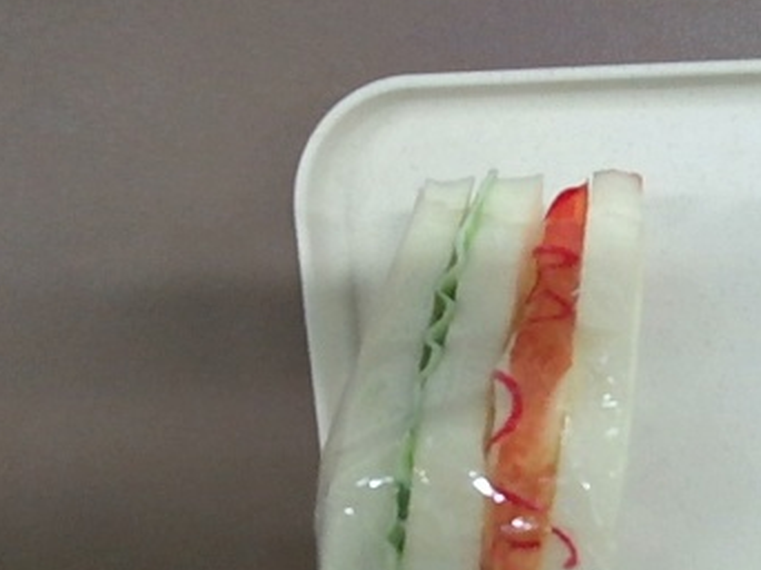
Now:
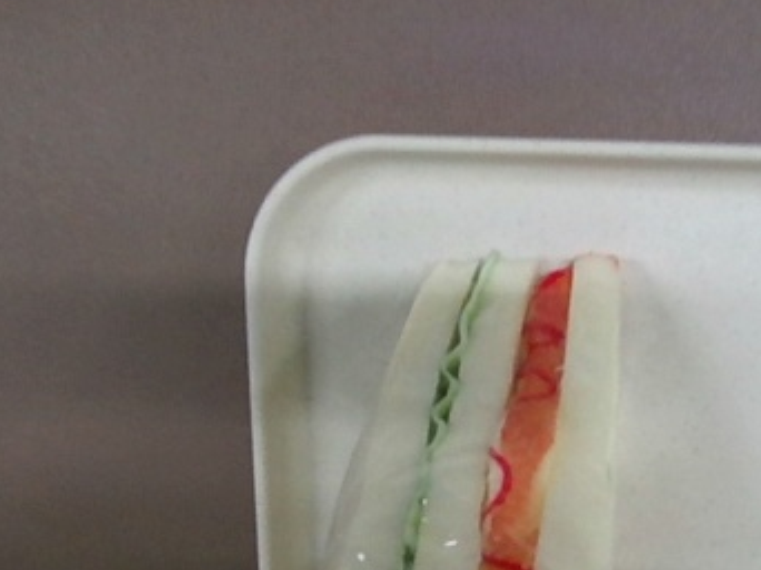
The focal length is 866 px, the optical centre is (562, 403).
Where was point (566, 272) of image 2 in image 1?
[581, 190]
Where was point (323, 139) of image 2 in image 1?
[353, 84]
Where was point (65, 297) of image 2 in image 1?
[127, 248]
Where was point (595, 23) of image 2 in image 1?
out of view
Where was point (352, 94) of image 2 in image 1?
[377, 41]
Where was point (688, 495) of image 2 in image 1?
[704, 384]
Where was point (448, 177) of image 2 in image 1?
[469, 110]
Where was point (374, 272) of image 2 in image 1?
[408, 203]
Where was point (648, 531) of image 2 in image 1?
[670, 419]
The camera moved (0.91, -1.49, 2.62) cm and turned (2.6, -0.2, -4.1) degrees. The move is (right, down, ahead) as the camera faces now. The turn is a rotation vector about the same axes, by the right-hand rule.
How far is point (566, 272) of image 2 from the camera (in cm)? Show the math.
In image 1: (581, 190)
Lens distortion: small
With the camera's turn undone = (581, 190) rotated by (-2.6, 0.2, 4.1) degrees = (597, 233)
Disparity in y = 233 - 272 = -39 px
Pixels from centre = 233 - 403 = -170 px
Depth = (focal length × move down - pixels from centre × move ahead) / disparity = (866 × (-1.49) - (-170) × 2.62) / (-39) = (-1290.34 - (-445.4)) / (-39) = -844.94 / (-39) = 21.7 cm
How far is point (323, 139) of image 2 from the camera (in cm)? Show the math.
In image 1: (353, 84)
Lens distortion: small
With the camera's turn undone = (353, 84) rotated by (-2.6, 0.2, 4.1) degrees = (381, 114)
Disparity in x = 381 - 323 = 58 px
Pixels from centre = 381 - 562 = -181 px
Depth = (focal length × move right - pixels from centre × move ahead) / disparity = (866 × 0.91 - (-181) × 2.62) / 58 = (788.06 - (-474.22)) / 58 = 1262.28 / 58 = 21.8 cm
